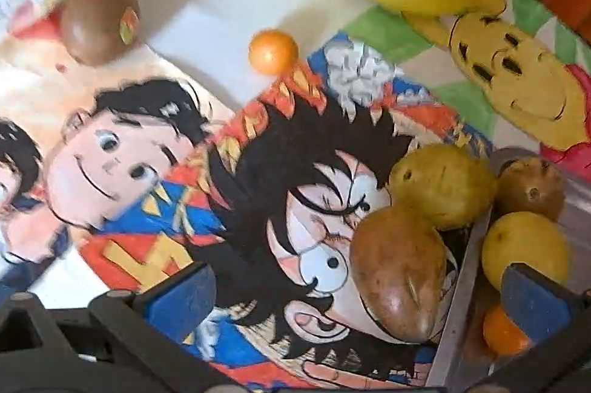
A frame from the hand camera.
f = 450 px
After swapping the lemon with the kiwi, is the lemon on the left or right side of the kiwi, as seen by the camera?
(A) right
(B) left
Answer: B
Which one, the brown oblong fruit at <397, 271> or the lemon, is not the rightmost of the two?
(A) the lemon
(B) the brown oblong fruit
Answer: B
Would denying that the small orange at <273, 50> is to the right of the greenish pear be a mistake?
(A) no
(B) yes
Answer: A
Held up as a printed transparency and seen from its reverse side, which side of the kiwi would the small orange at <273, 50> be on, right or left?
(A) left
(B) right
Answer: A
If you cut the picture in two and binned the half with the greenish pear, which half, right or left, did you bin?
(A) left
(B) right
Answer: B
